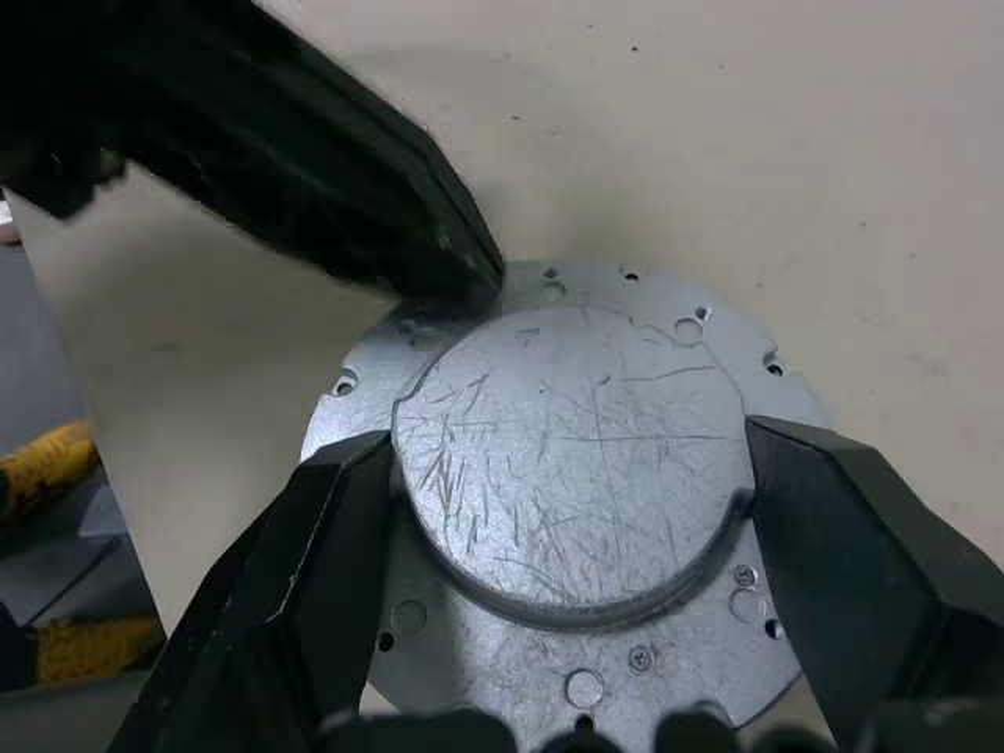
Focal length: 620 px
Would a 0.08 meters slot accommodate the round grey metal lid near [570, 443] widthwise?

yes

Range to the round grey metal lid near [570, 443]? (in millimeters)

96

